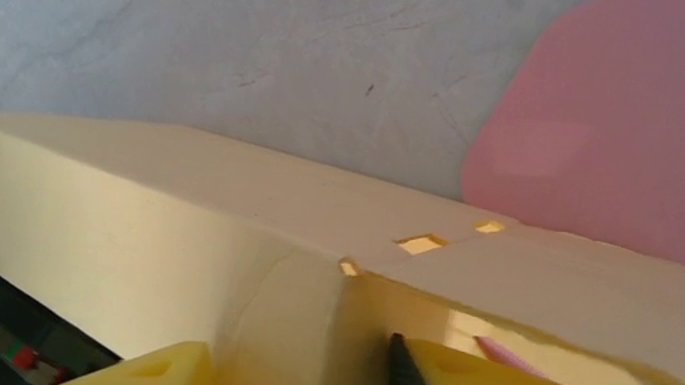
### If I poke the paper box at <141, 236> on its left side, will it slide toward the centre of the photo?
yes

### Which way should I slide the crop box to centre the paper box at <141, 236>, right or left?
left

